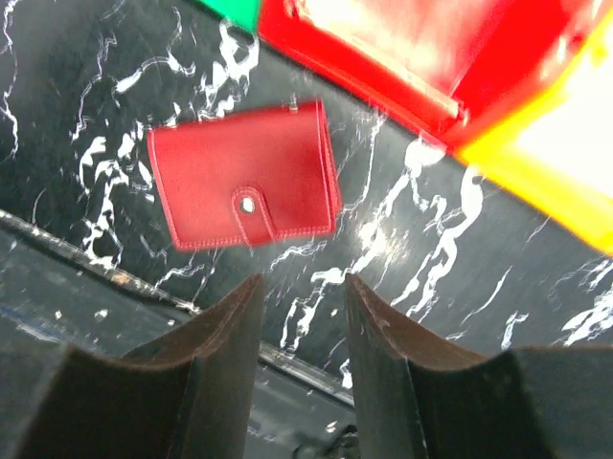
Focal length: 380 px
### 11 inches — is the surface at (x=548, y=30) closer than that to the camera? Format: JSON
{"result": true}

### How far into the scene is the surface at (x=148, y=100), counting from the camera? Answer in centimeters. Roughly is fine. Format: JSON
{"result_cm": 23}

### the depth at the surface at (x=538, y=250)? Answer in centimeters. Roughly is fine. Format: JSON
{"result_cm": 26}

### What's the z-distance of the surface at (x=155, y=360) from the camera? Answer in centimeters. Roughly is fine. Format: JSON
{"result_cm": 7}

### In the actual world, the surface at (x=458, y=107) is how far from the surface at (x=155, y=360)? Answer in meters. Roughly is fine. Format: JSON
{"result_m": 0.17}

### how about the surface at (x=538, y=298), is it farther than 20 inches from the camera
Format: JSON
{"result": false}

